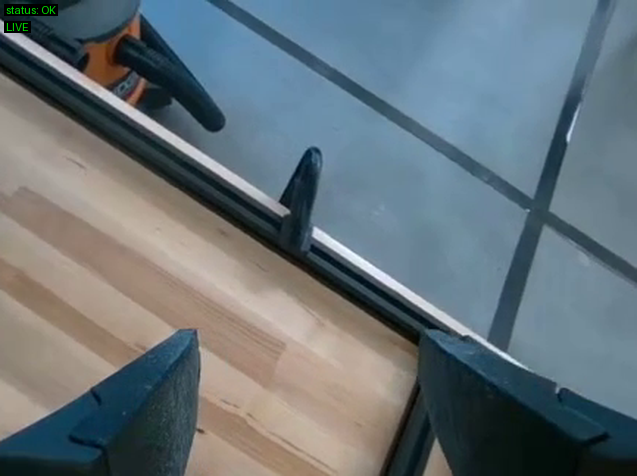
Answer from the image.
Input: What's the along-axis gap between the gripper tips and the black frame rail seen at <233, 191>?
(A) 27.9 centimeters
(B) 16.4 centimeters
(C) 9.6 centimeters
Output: (A)
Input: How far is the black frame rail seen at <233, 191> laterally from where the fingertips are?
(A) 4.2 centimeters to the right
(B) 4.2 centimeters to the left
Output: (B)
